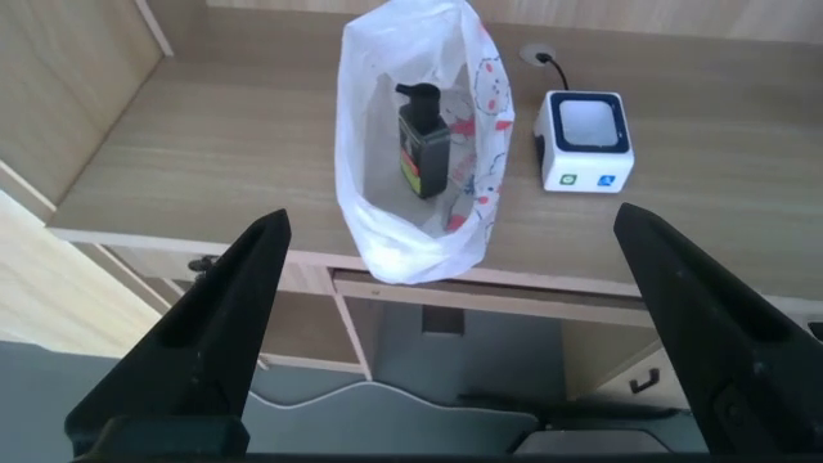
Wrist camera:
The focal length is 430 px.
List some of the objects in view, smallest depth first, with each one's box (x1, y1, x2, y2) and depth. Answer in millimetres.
white plastic bag: [334, 0, 514, 284]; 395 mm
black pump bottle: [396, 84, 450, 199]; 441 mm

